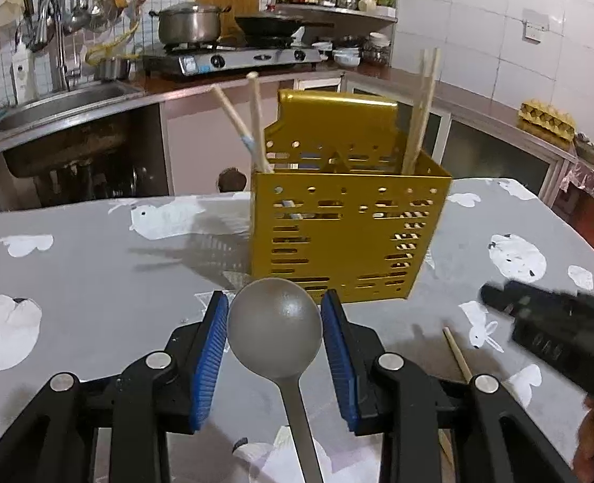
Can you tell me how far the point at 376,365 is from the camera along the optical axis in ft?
0.258

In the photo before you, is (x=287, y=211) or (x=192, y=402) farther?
(x=287, y=211)

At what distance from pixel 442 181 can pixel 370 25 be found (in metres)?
1.905

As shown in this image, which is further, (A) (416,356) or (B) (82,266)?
(B) (82,266)

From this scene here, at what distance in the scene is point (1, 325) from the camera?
0.200 meters

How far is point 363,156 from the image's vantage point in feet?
0.942

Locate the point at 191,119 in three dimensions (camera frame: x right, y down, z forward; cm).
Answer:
(-34.8, -40.1, 98.8)

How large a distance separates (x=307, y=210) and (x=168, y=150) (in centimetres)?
89.7

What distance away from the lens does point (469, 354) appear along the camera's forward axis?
25.0 centimetres

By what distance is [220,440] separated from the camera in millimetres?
182

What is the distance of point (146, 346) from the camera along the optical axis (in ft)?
0.745

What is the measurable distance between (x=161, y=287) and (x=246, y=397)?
0.127 meters

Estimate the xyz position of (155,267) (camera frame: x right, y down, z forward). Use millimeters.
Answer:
(-135, 26, 293)

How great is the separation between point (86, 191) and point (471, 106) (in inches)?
60.48

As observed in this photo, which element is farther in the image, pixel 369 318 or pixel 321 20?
pixel 321 20

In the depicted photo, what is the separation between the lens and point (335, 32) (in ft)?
5.739

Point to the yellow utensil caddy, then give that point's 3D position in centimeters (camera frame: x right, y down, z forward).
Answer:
[347,238], at (3.9, -0.2, 24.5)

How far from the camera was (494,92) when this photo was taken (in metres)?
1.389
